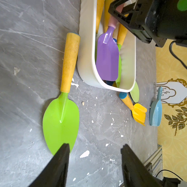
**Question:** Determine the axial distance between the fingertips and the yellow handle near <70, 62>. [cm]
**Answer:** 12.4 cm in the pointing direction.

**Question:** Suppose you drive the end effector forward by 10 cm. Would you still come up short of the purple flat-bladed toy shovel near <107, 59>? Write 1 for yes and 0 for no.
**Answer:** 1

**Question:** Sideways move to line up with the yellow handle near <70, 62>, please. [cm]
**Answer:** 3.9 cm left.

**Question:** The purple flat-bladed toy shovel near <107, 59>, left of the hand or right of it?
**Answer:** Easy: right.

